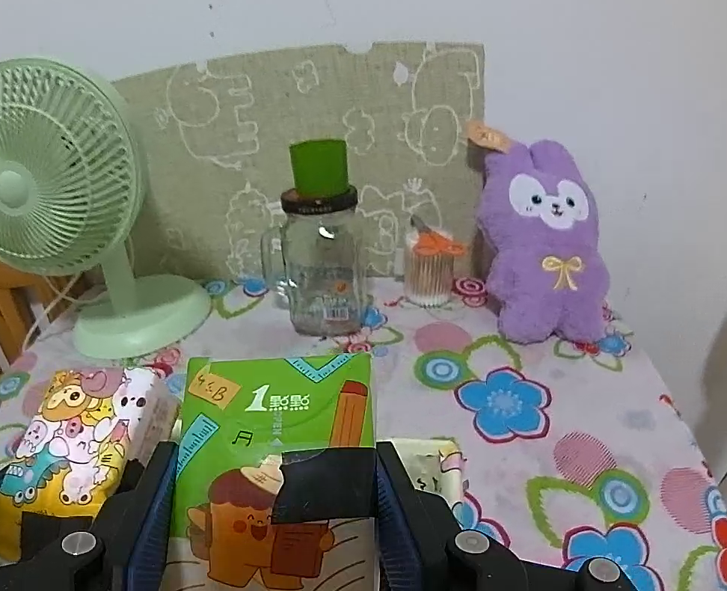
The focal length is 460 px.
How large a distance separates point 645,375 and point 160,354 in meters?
0.497

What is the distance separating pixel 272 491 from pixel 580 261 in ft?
1.366

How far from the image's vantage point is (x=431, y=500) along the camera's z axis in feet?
0.306

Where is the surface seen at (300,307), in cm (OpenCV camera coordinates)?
(-6.2, 1.1, 45.1)

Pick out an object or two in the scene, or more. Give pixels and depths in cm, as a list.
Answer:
- swab jar (431, 273): 49.5 cm
- floral tablecloth (577, 445): 32.1 cm
- purple plush rabbit (547, 253): 42.8 cm
- green desk fan (45, 199): 31.1 cm
- yellow pack (75, 445): 11.8 cm
- green tissue pack (277, 460): 10.2 cm

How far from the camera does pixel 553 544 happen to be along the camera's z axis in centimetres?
24.6

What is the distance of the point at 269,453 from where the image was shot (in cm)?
10.3

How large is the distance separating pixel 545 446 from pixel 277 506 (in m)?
0.286

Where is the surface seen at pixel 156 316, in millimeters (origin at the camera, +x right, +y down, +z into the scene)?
(-227, 21, 471)

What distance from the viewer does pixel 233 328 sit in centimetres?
48.5

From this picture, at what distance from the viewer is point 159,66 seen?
46.9 centimetres

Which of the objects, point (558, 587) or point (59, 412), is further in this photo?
point (59, 412)

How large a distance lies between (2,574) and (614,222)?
0.647 metres

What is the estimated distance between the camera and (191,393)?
11.5 cm

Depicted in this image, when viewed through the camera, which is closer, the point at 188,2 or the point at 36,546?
the point at 36,546

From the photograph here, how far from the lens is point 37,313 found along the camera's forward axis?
0.633m

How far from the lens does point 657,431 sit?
325 mm

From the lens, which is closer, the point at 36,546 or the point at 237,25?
the point at 36,546
